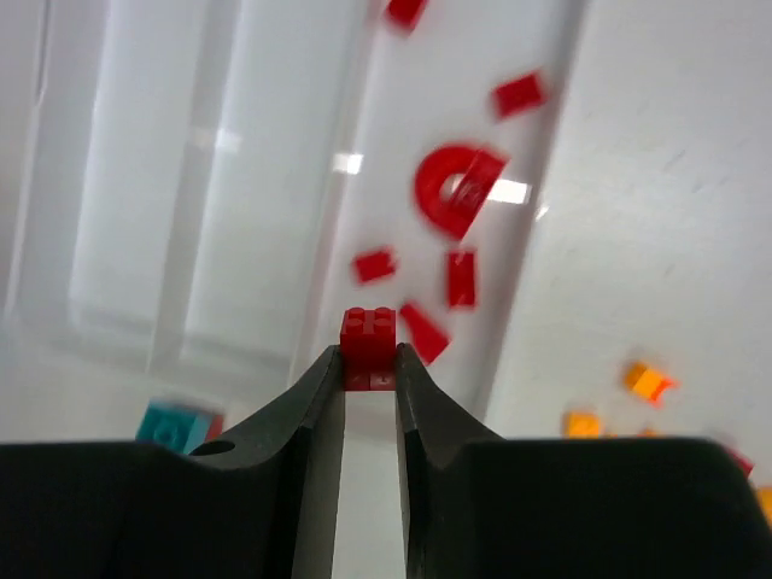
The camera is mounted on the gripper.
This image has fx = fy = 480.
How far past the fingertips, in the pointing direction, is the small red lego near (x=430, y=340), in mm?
64mm
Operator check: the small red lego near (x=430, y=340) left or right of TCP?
right
